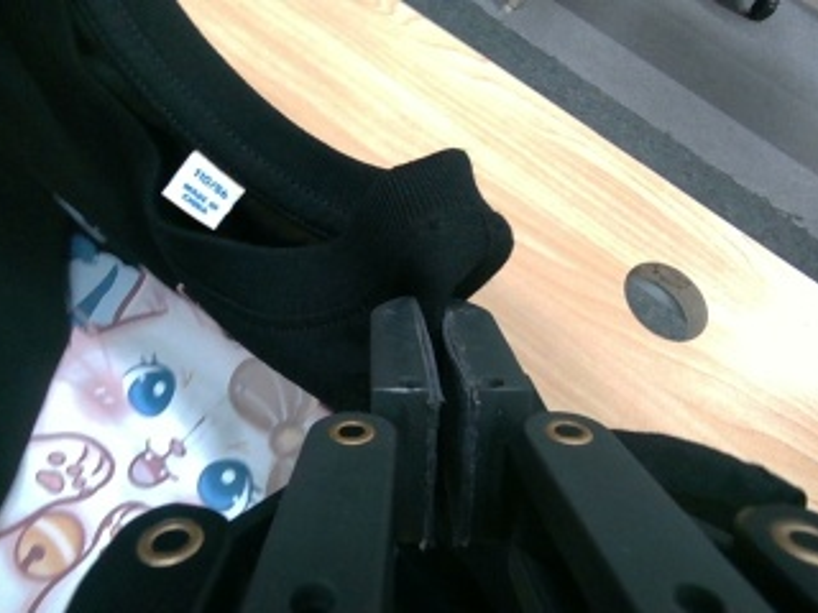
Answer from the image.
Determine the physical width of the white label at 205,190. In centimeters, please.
1.4 cm

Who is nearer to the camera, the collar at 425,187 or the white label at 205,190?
the collar

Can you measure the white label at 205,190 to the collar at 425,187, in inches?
2.1 in

